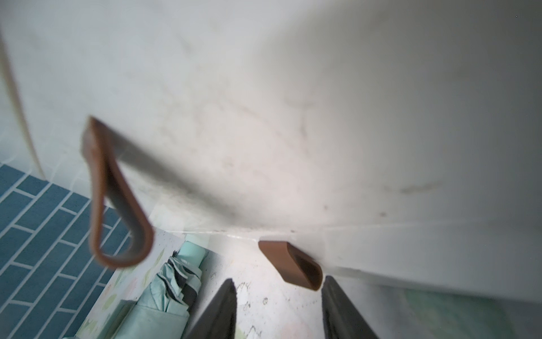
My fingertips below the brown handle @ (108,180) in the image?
Yes.
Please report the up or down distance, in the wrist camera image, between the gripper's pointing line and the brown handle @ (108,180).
Should be 64 millimetres up.
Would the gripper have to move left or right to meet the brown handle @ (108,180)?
From what I can see, left.
